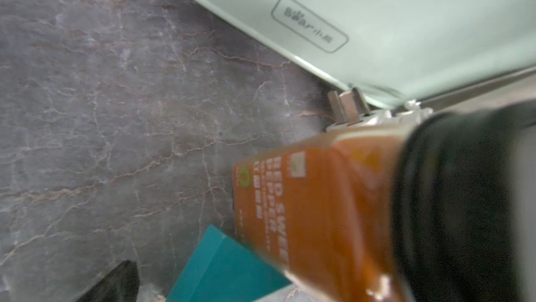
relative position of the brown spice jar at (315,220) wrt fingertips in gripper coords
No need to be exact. right 2 cm / up 5 cm / back 2 cm
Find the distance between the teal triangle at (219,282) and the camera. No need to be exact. 9 cm
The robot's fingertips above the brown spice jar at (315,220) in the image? no
